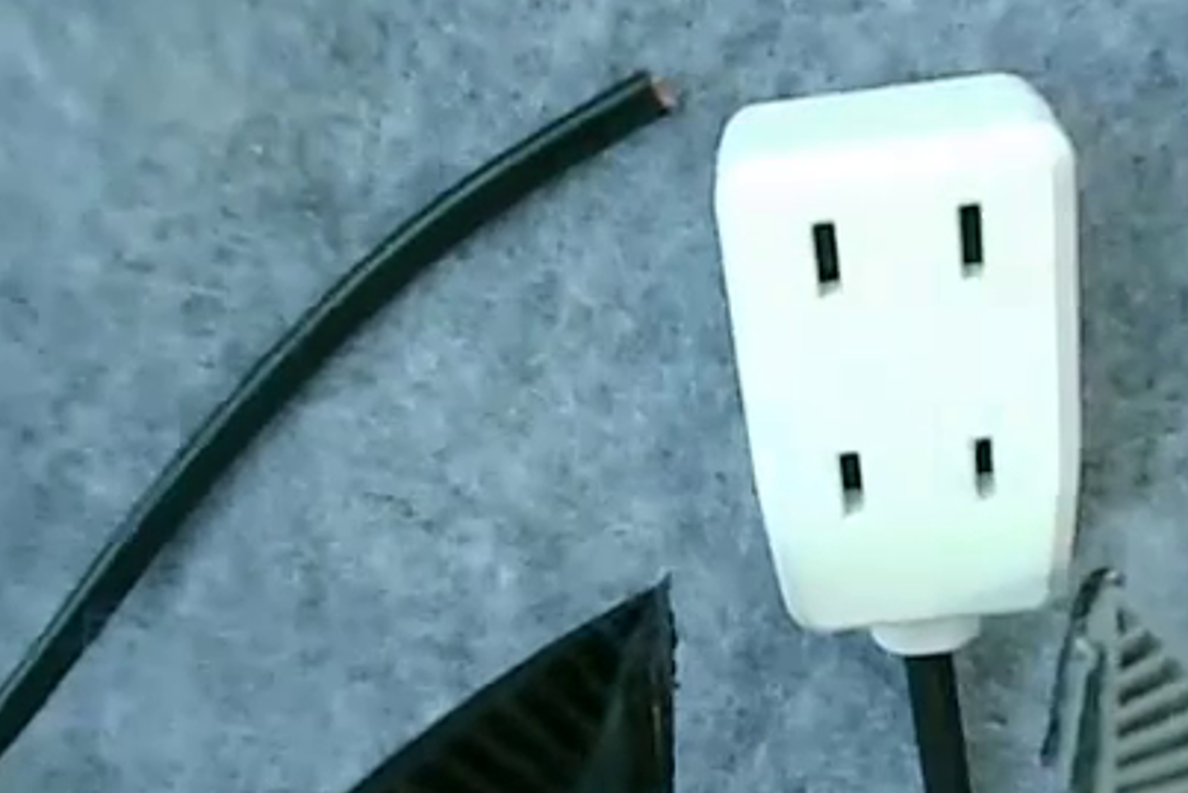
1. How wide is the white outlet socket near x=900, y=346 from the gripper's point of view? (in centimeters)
2.9 cm.
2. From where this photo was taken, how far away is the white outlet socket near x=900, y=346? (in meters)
0.112 m.
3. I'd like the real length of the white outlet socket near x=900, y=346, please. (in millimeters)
54 mm.
